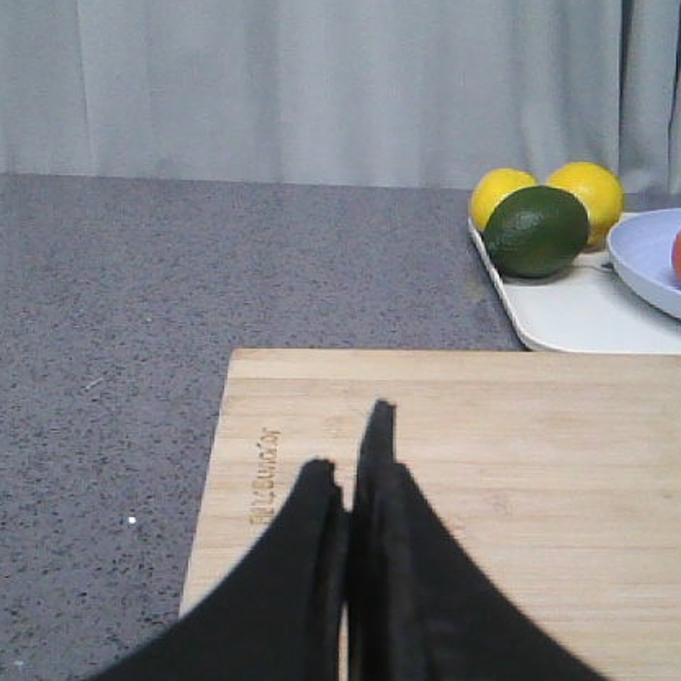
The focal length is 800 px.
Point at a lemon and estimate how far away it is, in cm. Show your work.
Location: (498, 184)
Edge pixels: (470, 213), (520, 170)
Span in the image = √((520 − 470)² + (213 − 170)²) = 66 px
Real span ≈ 5.3 cm
Depth = focal length × real span / span in the image = 800 × 5.3 / 66 = 64.2 cm
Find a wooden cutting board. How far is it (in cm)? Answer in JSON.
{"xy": [599, 480], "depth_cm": 36.5}
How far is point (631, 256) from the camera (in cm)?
61.9
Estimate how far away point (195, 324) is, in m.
0.53
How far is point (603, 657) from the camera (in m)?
0.28
